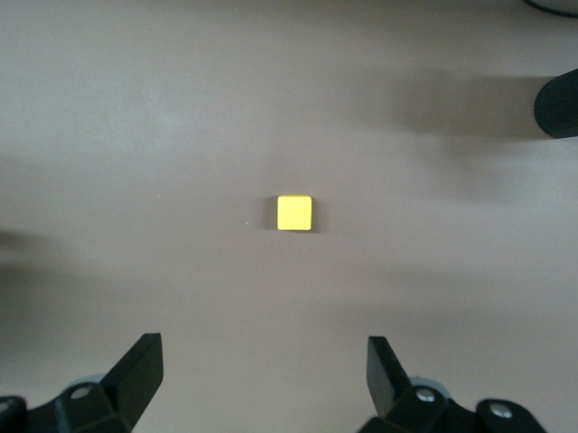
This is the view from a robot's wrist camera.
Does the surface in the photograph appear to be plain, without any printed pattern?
Yes, the surface appears plain and unpatterned.
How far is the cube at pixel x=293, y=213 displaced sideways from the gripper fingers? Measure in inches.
right by 0.7
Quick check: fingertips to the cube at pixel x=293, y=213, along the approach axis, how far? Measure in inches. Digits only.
14.1
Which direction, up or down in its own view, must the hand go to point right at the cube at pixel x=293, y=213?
up
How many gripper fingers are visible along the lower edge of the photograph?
Two gripper fingers are visible along the lower edge.
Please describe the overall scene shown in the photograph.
The photograph looks down on a plain greyish surface with a small yellow block near the centre. Black gripper fingers extend into view from the lower corners, and a dark, rounded object is partly visible at the right edge. Soft shadows fall across parts of the surface.
